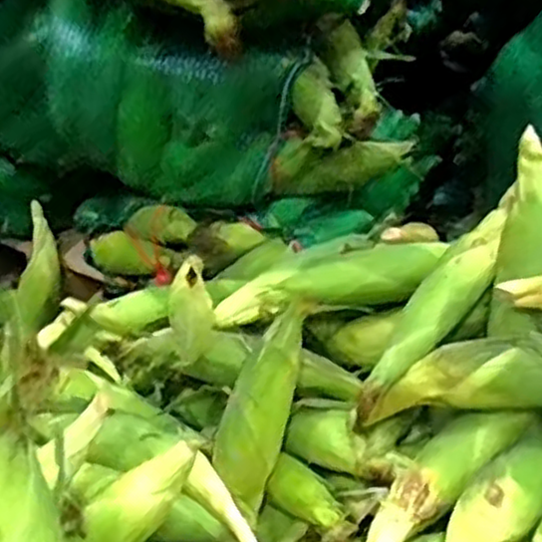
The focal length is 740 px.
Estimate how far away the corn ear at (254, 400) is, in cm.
87.8
